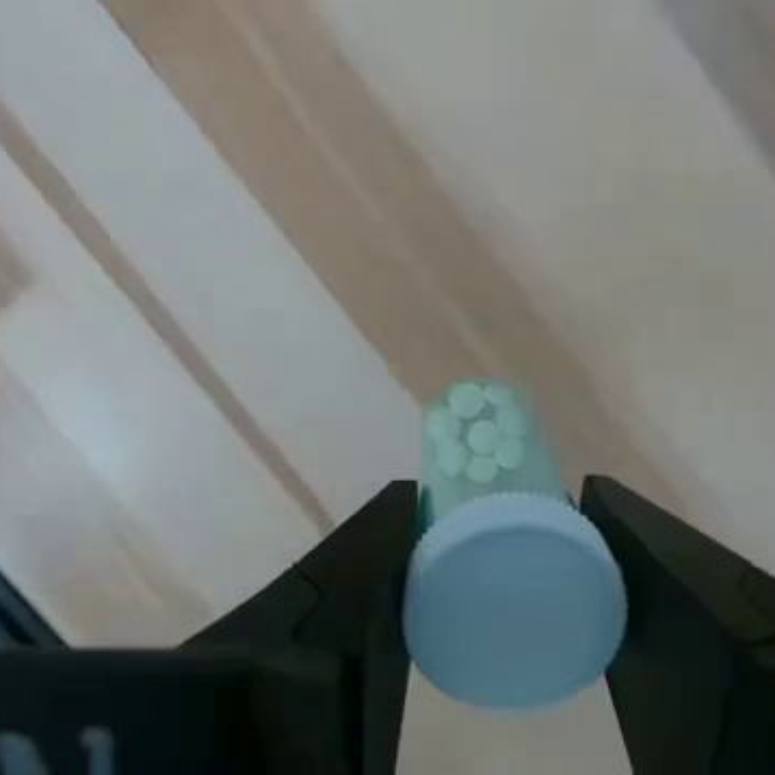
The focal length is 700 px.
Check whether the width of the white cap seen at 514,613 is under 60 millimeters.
Yes
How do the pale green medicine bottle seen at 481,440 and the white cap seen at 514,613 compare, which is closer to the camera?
The white cap
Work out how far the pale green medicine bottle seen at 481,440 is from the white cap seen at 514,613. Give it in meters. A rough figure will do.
0.03 meters
